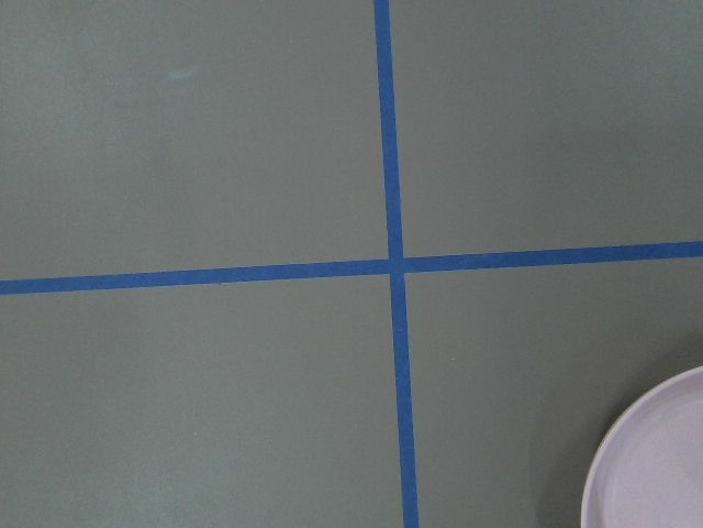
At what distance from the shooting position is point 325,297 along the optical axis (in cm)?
34.9

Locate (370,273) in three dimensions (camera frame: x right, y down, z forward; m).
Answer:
(0.013, 0.005, 0.346)

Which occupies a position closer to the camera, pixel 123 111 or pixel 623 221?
pixel 623 221

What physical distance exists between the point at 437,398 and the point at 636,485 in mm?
135

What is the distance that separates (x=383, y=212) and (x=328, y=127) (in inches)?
2.74

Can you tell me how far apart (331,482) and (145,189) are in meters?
0.241

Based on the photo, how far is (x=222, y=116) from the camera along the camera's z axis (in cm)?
35.3

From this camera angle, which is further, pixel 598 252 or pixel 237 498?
pixel 237 498

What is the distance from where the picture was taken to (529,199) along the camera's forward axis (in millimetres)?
337

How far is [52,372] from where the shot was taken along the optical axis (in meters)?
0.366

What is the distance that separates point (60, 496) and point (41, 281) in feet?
0.514

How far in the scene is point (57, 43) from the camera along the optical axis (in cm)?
36.3

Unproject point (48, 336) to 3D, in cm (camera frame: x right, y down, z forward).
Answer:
(-21.8, 5.0, 36.6)

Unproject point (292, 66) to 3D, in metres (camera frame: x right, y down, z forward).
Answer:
(-0.040, -0.137, 0.349)

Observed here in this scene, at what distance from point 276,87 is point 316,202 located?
84 millimetres

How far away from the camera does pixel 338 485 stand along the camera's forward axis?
0.349m

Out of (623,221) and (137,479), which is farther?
(137,479)

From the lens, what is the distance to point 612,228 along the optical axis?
0.333m

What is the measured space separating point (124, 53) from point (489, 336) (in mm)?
320

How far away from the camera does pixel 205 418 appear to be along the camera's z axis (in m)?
0.357

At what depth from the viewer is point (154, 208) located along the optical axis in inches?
14.10
